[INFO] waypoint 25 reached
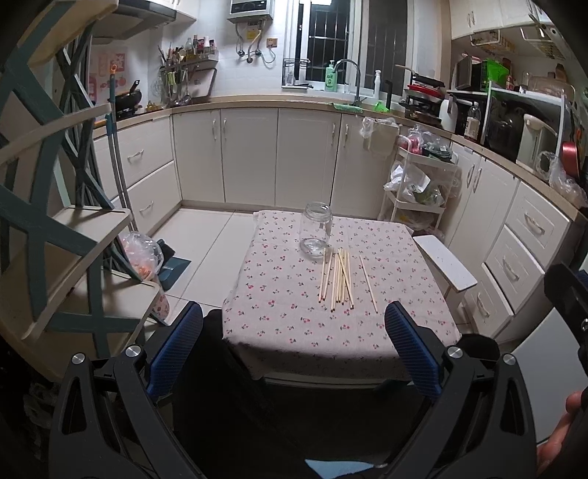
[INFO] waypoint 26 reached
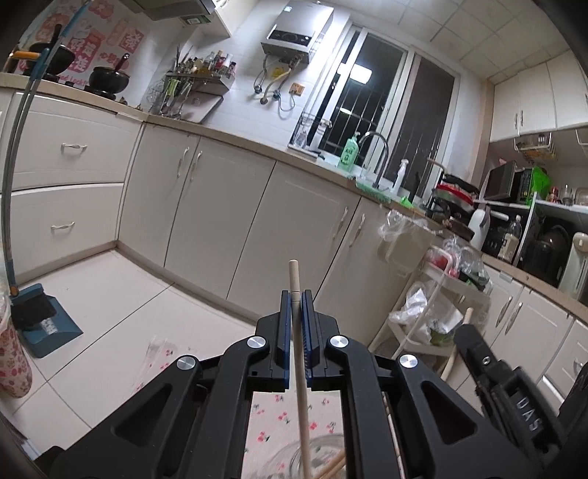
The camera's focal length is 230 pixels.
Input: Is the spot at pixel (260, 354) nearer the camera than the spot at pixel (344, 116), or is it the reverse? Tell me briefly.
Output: the spot at pixel (260, 354)
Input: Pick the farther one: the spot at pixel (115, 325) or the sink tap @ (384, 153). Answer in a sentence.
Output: The sink tap @ (384, 153) sits farther back.
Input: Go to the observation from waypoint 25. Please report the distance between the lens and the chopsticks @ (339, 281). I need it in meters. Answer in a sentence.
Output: That's 0.526 m.
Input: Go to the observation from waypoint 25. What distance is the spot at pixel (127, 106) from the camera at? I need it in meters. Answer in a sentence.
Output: That's 0.975 m.
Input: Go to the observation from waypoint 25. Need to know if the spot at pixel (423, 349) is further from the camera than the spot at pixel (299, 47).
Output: no
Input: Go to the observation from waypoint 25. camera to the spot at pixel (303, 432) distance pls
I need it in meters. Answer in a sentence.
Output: I'd estimate 0.523 m.
